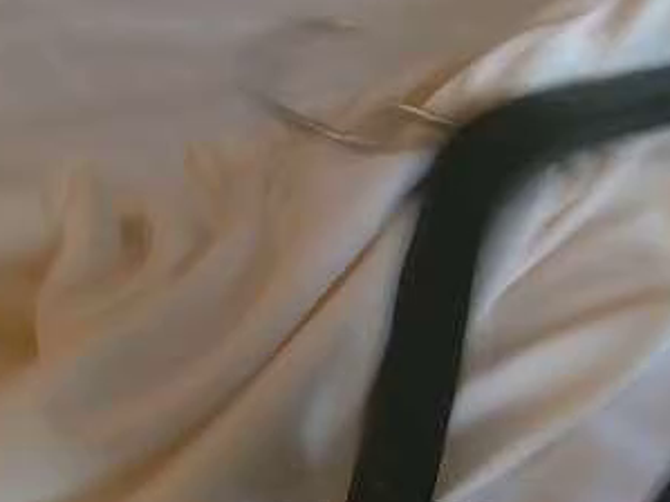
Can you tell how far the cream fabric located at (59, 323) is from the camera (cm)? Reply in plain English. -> Measured from the camera, the cream fabric located at (59, 323) is 22.1 cm away.
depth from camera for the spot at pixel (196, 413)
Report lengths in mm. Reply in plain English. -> Along the camera's viewing axis, the spot at pixel (196, 413) is 223 mm out.
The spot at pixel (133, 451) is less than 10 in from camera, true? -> Yes
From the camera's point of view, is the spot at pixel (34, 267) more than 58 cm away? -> No
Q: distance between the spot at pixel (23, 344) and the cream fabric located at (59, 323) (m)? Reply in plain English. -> The segment joining the spot at pixel (23, 344) and the cream fabric located at (59, 323) has a length of 0.023 m.
